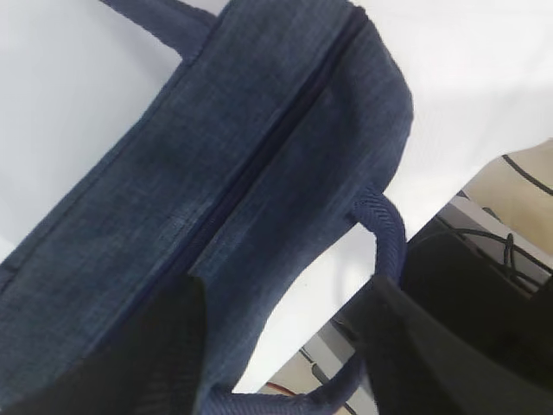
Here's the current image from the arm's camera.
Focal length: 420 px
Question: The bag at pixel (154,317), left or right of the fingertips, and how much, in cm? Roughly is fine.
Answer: I'd say 3 centimeters left.

